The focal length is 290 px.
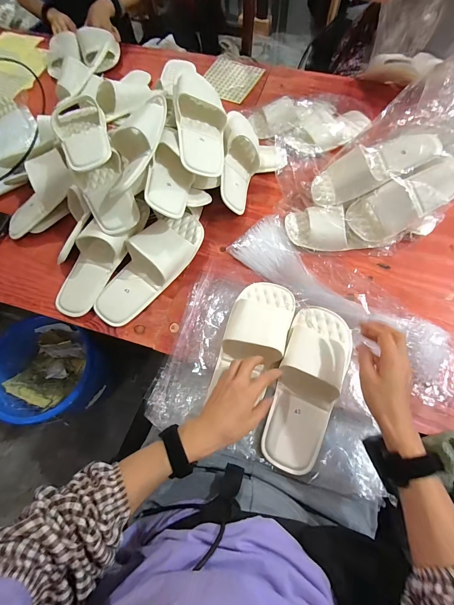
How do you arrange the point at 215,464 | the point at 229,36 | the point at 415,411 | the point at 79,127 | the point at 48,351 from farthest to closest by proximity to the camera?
1. the point at 229,36
2. the point at 48,351
3. the point at 79,127
4. the point at 415,411
5. the point at 215,464

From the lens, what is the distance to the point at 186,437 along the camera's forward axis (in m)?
0.367

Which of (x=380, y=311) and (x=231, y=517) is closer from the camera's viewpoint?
(x=231, y=517)

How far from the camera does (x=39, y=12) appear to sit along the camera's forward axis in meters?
1.019

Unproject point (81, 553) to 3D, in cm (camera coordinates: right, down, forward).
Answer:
(-14.2, 24.5, 28.6)

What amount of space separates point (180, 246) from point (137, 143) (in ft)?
0.725

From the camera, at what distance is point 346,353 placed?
1.651 ft

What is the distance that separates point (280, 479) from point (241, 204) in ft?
1.718

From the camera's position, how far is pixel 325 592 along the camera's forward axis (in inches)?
11.97

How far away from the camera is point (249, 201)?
66.0 cm

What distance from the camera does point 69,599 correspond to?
0.276 m

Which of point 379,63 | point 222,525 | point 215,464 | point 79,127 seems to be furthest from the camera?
point 379,63

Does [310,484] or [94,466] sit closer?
[94,466]

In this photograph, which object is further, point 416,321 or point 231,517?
point 416,321

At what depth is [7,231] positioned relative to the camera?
25.78 inches

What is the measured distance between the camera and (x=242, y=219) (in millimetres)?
635

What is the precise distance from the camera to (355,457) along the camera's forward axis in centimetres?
45.6

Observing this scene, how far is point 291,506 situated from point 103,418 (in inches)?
31.41

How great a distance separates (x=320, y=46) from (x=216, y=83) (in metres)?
0.838

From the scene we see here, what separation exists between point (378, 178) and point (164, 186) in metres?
0.413

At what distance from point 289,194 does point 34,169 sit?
1.734 ft

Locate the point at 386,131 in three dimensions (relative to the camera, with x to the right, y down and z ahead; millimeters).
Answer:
(324, -348, 575)

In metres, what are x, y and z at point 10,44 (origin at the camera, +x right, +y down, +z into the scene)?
(-0.752, -0.898, 1.001)
